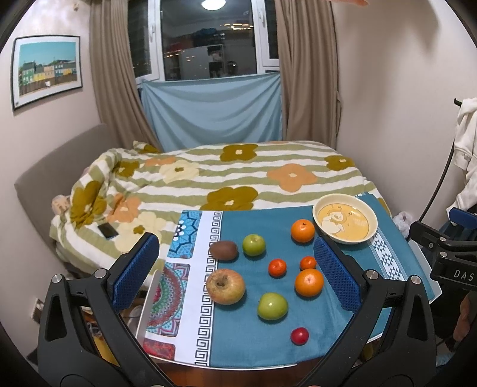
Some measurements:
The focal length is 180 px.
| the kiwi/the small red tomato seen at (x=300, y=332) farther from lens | the kiwi |
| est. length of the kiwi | 6.5 cm |
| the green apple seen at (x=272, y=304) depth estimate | 25.3 cm |
